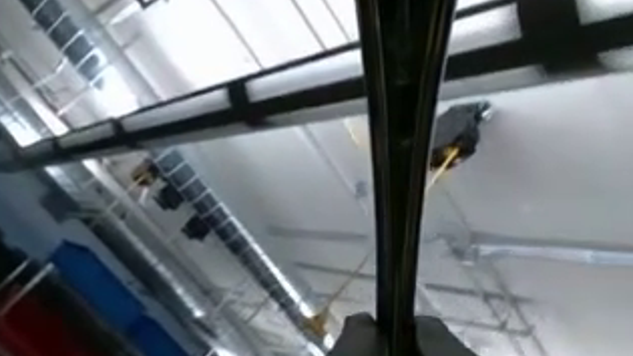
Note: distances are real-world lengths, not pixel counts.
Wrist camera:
The estimated distance from the spot at (302, 75) to the spot at (25, 29) is two hundred seventy-one centimetres.
The spot at (25, 29) lies at roughly four hundred three centimetres from the camera.
The actual distance between the spot at (585, 208) and the spot at (607, 296) is close to fifty-six centimetres.
The spot at (254, 206) appears at a camera distance of four hundred sixty-seven centimetres.
The picture puts the spot at (607, 296) at a depth of three hundred five centimetres.
